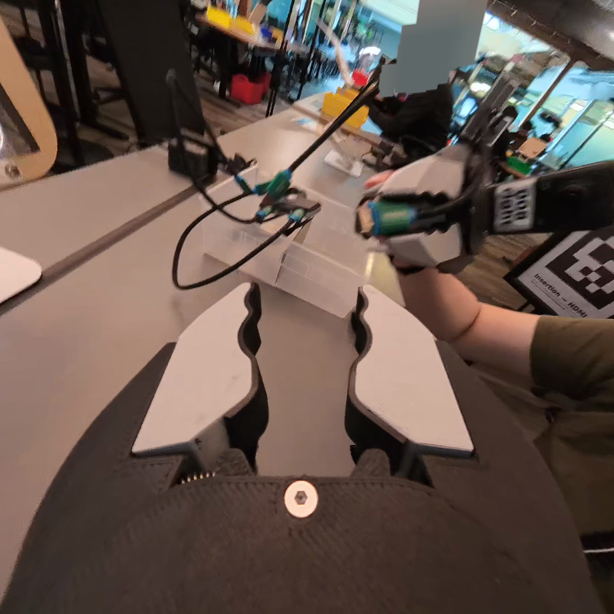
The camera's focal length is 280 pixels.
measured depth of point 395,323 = 99 millimetres.
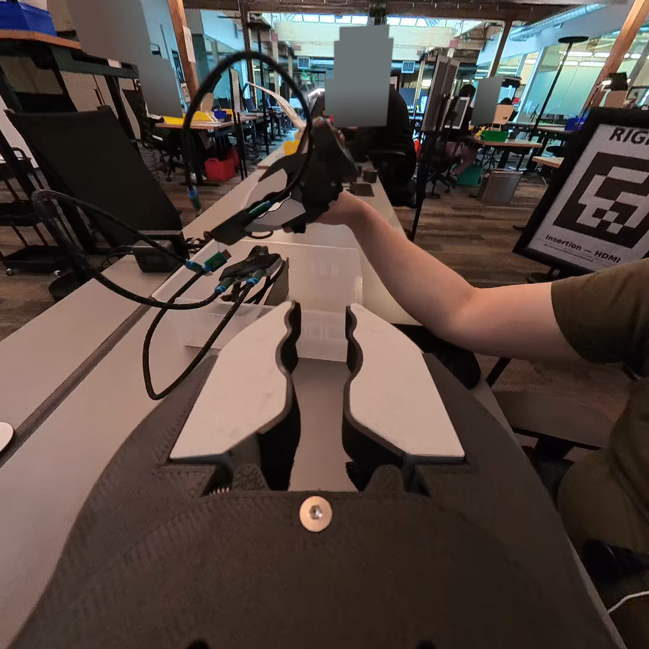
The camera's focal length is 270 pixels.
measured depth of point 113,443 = 312 millimetres.
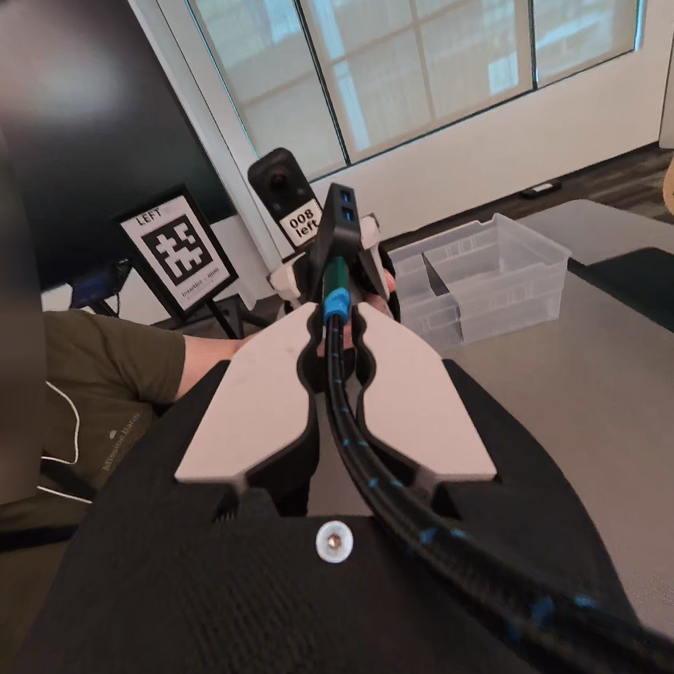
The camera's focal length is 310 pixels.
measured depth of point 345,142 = 2549 millimetres.
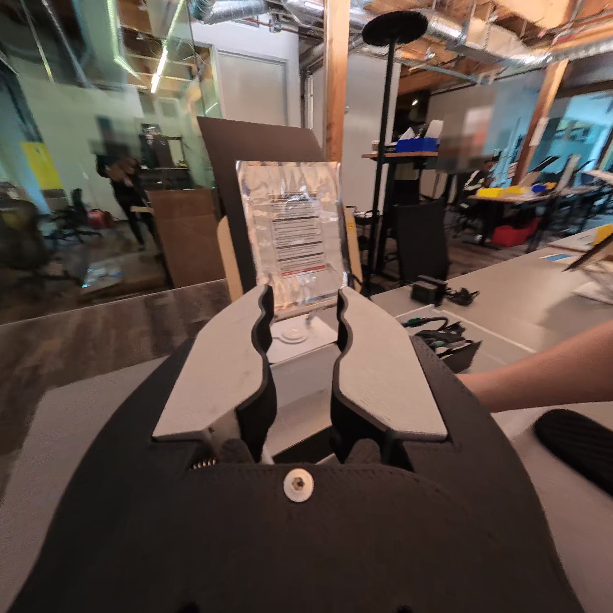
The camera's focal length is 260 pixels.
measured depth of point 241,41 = 3130 millimetres.
